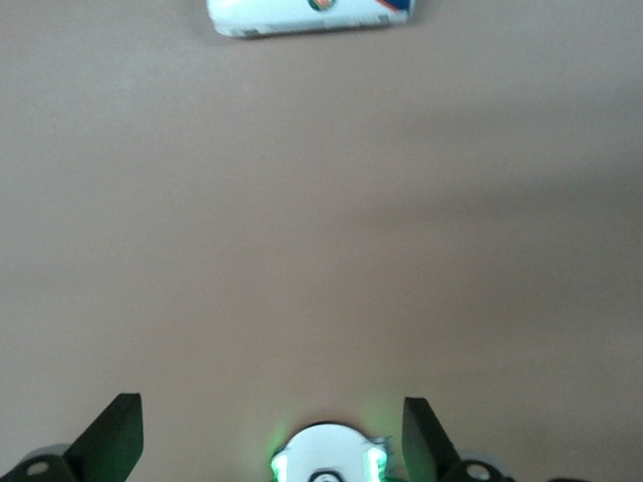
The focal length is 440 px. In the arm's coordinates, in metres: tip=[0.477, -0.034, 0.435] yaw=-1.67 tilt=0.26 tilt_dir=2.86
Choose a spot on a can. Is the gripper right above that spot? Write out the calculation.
Can: at (246, 5)
Going straight down, the gripper lands at: (309, 187)
Error right in the picture ≈ -0.058 m
Error up in the picture ≈ 0.202 m
Picture right, in the arm's axes = (cos(yaw), sin(yaw)) = (cos(-1.67), sin(-1.67)) = (-0.099, -0.995)
Picture up, in the arm's axes = (-sin(yaw), cos(yaw)) = (0.995, -0.099)
Move = error right × picture right + error up × picture up = -0.058 × (-0.099, -0.995) + 0.202 × (0.995, -0.099) = (0.207, 0.038) m
Target = tip + move = (0.477, -0.034) + (0.207, 0.038) = (0.684, 0.004) m
Distance to move = √(0.207² + 0.038²) = 0.210 m
Lined up (within 0.02 m)? 0.210 ≥ 0.02, so no
